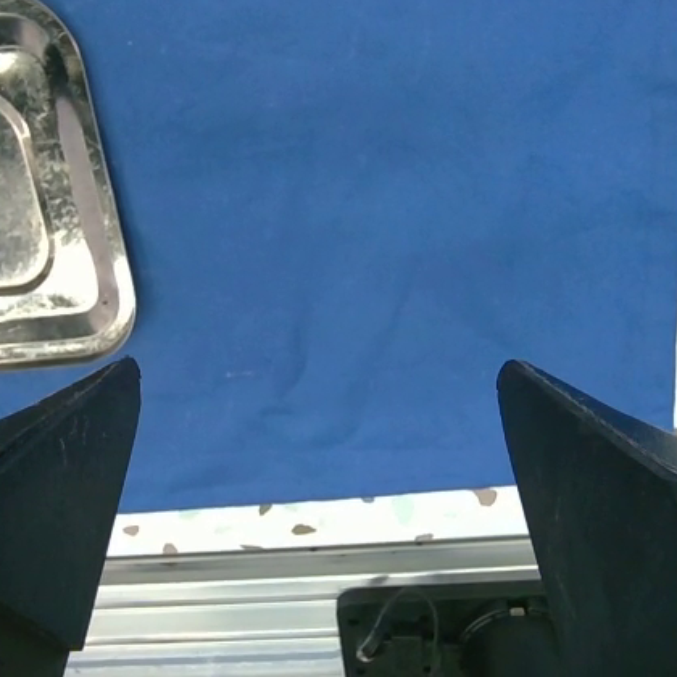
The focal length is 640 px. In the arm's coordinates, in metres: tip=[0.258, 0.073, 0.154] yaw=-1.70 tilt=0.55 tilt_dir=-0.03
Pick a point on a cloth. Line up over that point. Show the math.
Cloth: at (410, 145)
Where the gripper would land: (339, 239)
Gap right in the picture ≈ 0.029 m
Gap up in the picture ≈ 0.041 m
Picture right, in the arm's axes = (cos(yaw), sin(yaw)) = (cos(-1.70), sin(-1.70)) = (-0.129, -0.992)
Picture up, in the arm's axes = (-sin(yaw), cos(yaw)) = (0.992, -0.129)
Move = gap right × picture right + gap up × picture up = 0.029 × (-0.129, -0.992) + 0.041 × (0.992, -0.129) = (0.037, -0.034) m
Goal = tip + move = (0.258, 0.073) + (0.037, -0.034) = (0.295, 0.039) m
Distance to move = √(0.037² + (-0.034)²) = 0.050 m
Lined up to begin with (within 0.02 m)? 0.050 ≥ 0.02, so no
